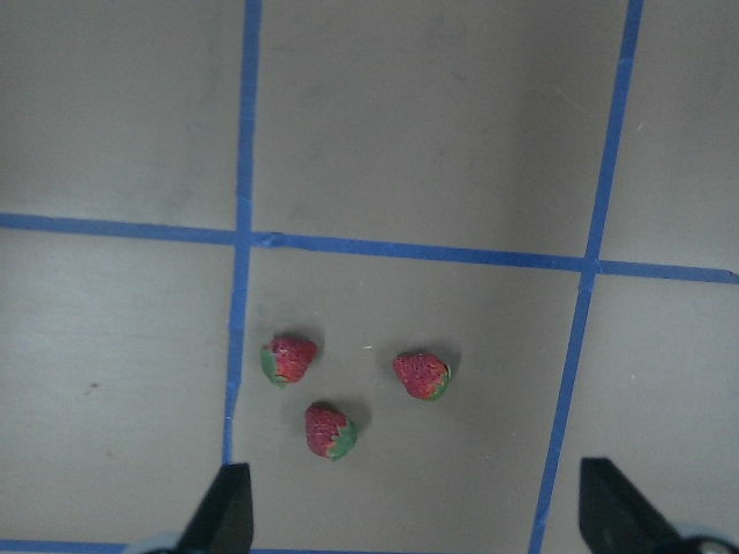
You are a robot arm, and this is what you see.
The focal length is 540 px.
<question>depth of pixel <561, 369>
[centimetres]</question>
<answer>39 cm</answer>
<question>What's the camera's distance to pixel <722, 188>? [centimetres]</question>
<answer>37 cm</answer>
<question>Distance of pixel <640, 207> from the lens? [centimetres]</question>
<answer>36 cm</answer>
